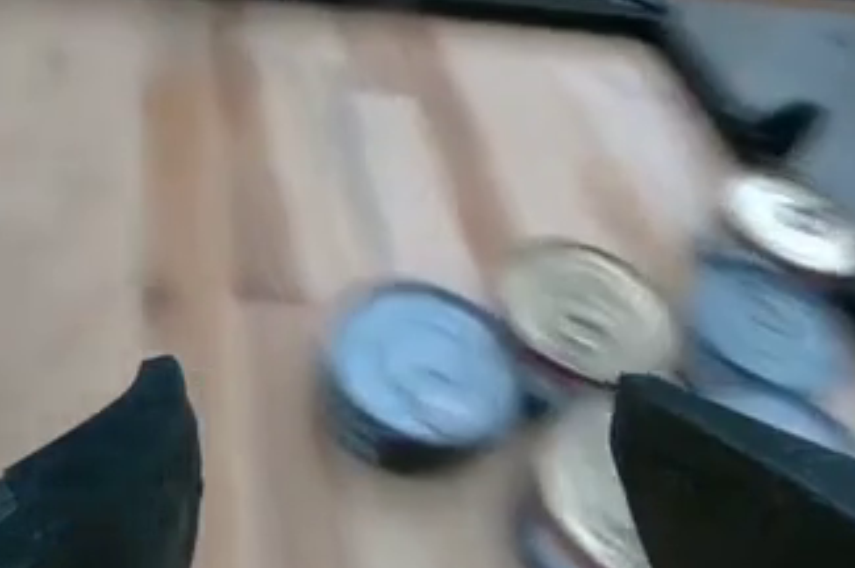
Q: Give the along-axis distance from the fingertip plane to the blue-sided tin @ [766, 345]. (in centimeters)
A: I'd say 28.0 cm.
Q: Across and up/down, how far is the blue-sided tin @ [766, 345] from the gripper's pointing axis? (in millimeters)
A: Move the gripper 197 mm to the right and 131 mm down.
